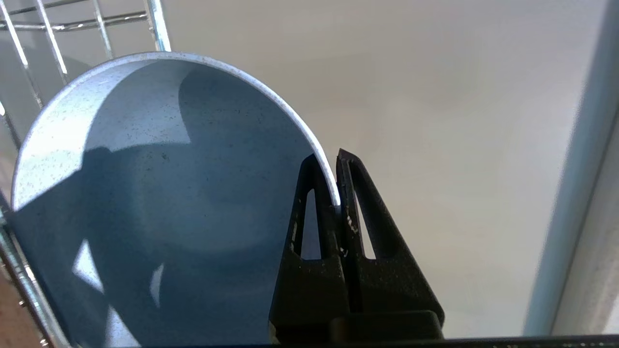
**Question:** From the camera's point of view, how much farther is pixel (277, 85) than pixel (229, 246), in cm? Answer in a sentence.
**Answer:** Depth difference is 4.5 cm.

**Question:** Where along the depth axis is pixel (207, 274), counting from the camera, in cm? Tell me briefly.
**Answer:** 17.1 cm or so.

